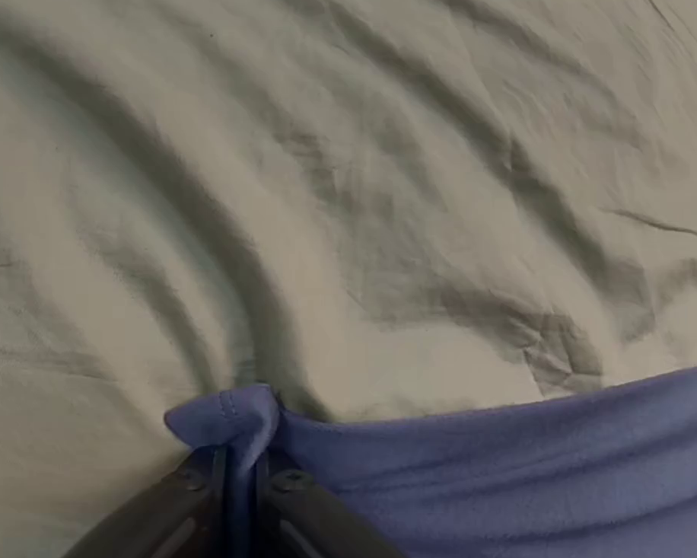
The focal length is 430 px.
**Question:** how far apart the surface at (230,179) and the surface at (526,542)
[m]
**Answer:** Approximately 0.129 m.

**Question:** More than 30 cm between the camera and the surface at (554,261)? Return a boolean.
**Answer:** false

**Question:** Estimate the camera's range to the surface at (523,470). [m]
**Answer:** I'd say 0.106 m.

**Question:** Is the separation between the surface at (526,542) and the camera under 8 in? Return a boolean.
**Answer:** true

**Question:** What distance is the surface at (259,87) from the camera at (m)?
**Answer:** The camera is 0.117 m from the surface at (259,87).

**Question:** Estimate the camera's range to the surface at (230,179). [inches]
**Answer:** The depth is 4.1 in.

